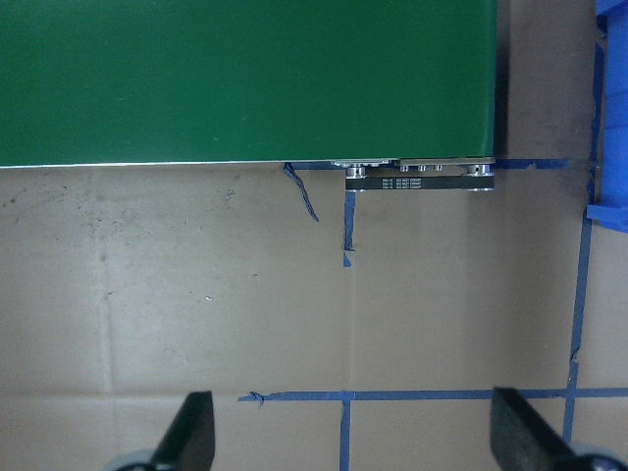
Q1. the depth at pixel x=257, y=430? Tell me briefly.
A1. Depth: 481 millimetres.

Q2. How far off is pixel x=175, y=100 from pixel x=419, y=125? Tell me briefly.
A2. About 199 millimetres, straight-line.

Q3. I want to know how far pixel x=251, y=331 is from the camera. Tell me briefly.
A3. Maybe 467 millimetres.

